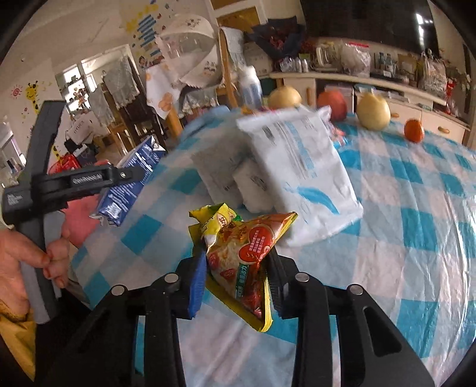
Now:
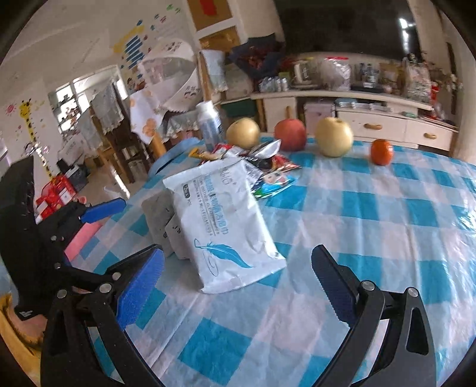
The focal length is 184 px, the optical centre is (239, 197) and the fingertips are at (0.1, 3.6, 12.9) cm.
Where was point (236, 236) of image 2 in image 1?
[325, 181]
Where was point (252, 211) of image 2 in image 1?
[336, 158]
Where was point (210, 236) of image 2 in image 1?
[299, 180]
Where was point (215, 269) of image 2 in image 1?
[308, 214]
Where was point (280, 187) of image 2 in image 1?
[340, 146]
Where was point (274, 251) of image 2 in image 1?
[355, 199]
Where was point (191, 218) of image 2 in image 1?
[278, 160]
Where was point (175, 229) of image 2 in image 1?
[249, 176]
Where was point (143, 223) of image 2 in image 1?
[190, 179]
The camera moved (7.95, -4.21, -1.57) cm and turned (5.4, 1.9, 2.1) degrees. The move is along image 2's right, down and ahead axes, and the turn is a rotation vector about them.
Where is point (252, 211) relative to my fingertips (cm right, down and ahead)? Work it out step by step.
In image 1: (336, 158)
Lens distortion: too large to triangulate
Depth ~ 18.9 cm
Right of the camera = (x - centre x) * depth / focal length = (252 - 239) * 18.9 / 184 = 1.3 cm
Down from the camera = (y - centre y) * depth / focal length = (211 - 197) * 18.9 / 184 = 1.4 cm
From the fingertips = (right, down, depth) - fingertips = (1.3, 1.4, 18.9) - (0.1, 3.6, 12.9) = (1.2, -2.2, 6.0) cm
Between the fingers? no
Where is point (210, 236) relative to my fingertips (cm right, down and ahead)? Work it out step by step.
In image 1: (299, 180)
Lens distortion: small
Without the rotation = (299, 180) rotated by (-5.4, -1.9, -2.1) degrees = (292, 195)
Disparity in x = 292 - 210 = 82 px
Pixels from centre = 292 - 239 = 53 px
Depth = (focal length * move right - pixels from centre * move ahead) / disparity = (184 * 7.95 - 53 * (-1.57)) / 82 = (1462.8 - (-83.21)) / 82 = 1546.01 / 82 = 18.9 cm
Right of the camera = (x - centre x) * depth / focal length = (210 - 239) * 18.9 / 184 = -3.0 cm
Down from the camera = (y - centre y) * depth / focal length = (236 - 197) * 18.9 / 184 = 4.0 cm
From the fingertips = (right, down, depth) - fingertips = (-3.0, 4.0, 18.9) - (0.1, 3.6, 12.9) = (-3.1, 0.4, 6.0) cm
Between the fingers? no
